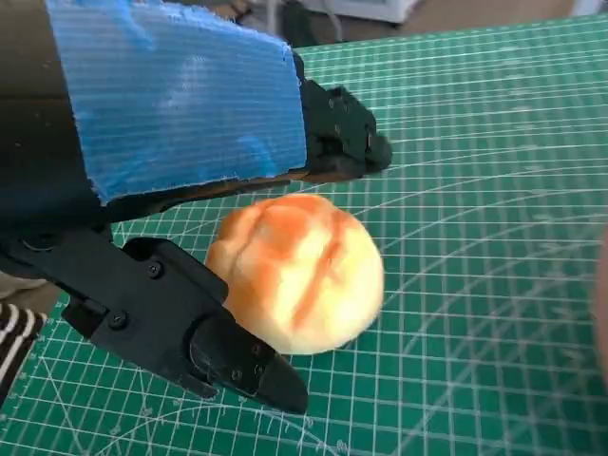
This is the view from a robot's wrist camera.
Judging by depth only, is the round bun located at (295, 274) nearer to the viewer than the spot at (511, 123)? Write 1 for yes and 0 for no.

1

